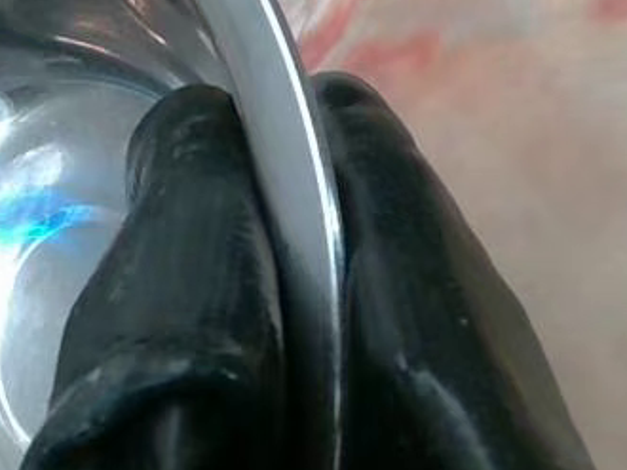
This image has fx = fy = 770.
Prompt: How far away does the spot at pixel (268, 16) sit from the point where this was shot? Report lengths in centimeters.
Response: around 6.5 cm

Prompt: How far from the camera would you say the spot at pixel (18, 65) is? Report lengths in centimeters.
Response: around 13.7 cm

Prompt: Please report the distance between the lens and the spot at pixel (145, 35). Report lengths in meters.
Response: around 0.115 m

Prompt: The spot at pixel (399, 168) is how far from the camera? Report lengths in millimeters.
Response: around 67 mm

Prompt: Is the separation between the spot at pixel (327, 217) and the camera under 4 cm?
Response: no

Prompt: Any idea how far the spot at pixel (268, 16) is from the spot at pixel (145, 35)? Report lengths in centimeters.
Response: around 5.6 cm

